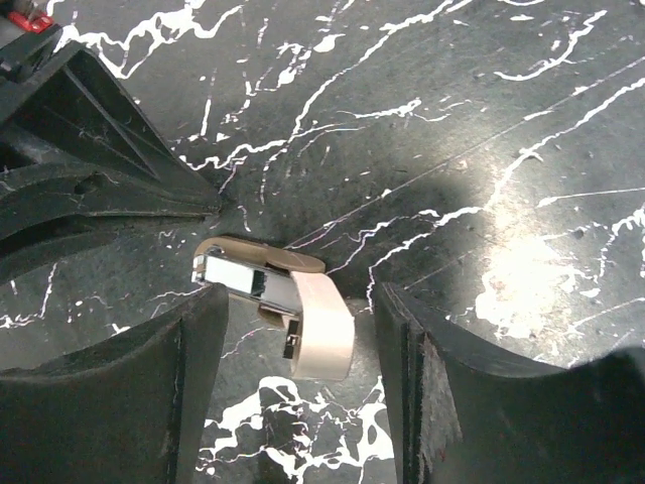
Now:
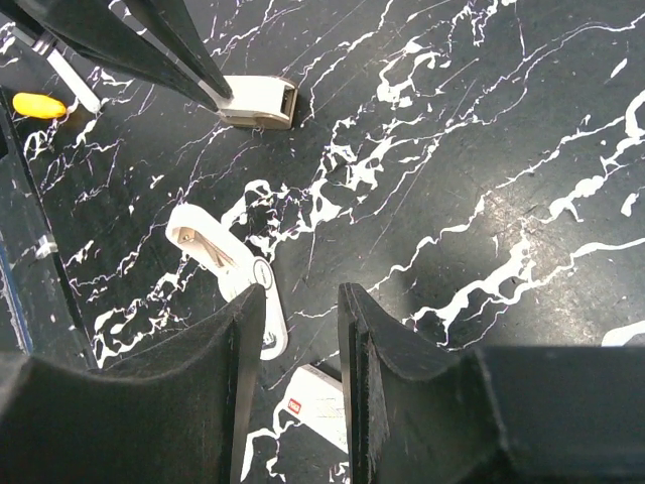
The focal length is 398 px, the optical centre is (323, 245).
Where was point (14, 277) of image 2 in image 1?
out of view
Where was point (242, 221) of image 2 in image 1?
[255, 424]
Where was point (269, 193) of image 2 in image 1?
[297, 399]
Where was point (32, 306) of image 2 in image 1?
out of view
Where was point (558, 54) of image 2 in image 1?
out of view
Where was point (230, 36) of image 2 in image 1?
[235, 143]
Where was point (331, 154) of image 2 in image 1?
hidden
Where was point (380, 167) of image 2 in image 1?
hidden
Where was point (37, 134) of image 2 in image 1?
out of view
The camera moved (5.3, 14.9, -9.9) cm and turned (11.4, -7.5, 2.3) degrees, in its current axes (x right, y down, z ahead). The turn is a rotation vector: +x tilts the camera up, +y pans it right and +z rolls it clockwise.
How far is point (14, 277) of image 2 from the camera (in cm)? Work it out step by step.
Match in image 1: out of view, so can't triangulate
Estimated depth ≈ 39.2 cm
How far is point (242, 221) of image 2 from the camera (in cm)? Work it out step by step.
Match in image 1: (255, 424)
Lens distortion: small
Without the rotation = (255, 424) rotated by (-11.4, 7.5, -2.3) degrees = (313, 529)
Parallax in y = 529 − 221 = 308 px
Pixels from centre = 529 − 245 = 284 px
Depth = (focal length × move down − pixels from centre × move ahead) / parallax = (398 × 14.9 − 284 × (-9.9)) / 308 = (5930.2 − (-2811.6)) / 308 = 8741.8 / 308 = 28.4 cm
